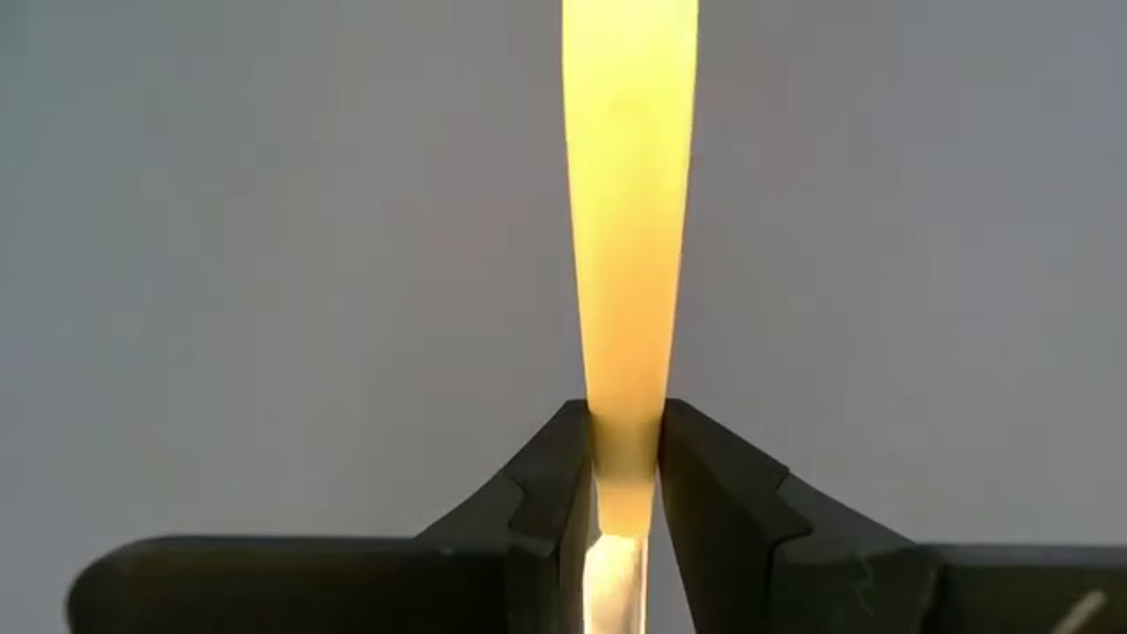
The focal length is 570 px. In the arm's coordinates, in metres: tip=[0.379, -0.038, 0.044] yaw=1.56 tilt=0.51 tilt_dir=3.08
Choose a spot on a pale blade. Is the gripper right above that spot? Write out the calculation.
Pale blade: pixel (627, 432)
Spot straight below the gripper: (621, 422)
Error right in the image ≈ 0.000 m
Error up in the image ≈ -0.001 m
Image right, in the arm's axes = (cos(yaw), sin(yaw)) = (cos(1.56), sin(1.56)) = (0.011, 1.000)
Image up, in the arm's axes = (-sin(yaw), cos(yaw)) = (-1.000, 0.011)
Move = error right × image right + error up × image up = 0.000 × (0.011, 1.000) + (-0.001) × (-1.000, 0.011) = (0.001, 0.000) m
Target = tip + move = (0.379, -0.038) + (0.001, 0.000) = (0.380, -0.038) m
Length of the move = √(0.001² + 0.000²) = 0.001 m
Lined up (within 0.02 m)? 0.001 < 0.02, so yes
